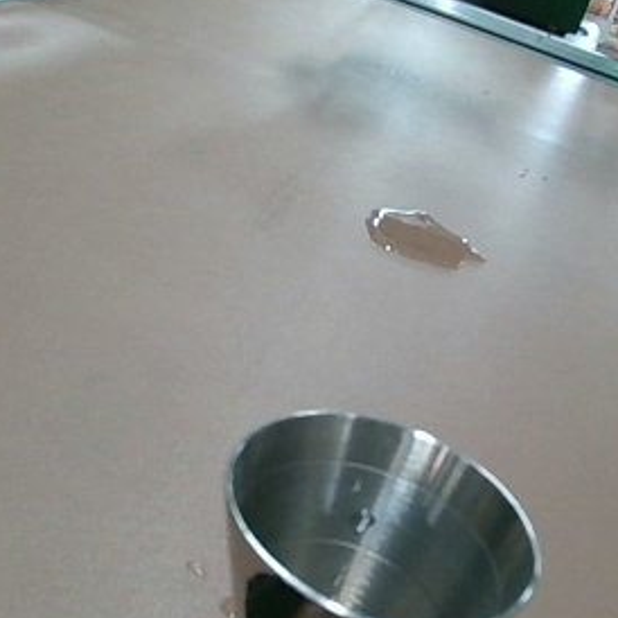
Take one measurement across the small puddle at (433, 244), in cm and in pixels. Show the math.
Physical size ≈ 7.9 cm
Opposite edges: (369, 213), (470, 263)
Size in the image = √((470 - 369)² + (263 - 213)²) = 113 px
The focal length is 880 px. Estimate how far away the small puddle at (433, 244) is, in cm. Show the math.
Distance = focal length × physical size / size in the image = 880 × 7.9 / 113 = 61.5 cm
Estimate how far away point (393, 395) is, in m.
0.404
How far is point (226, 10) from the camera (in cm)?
109.4
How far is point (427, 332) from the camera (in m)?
0.472
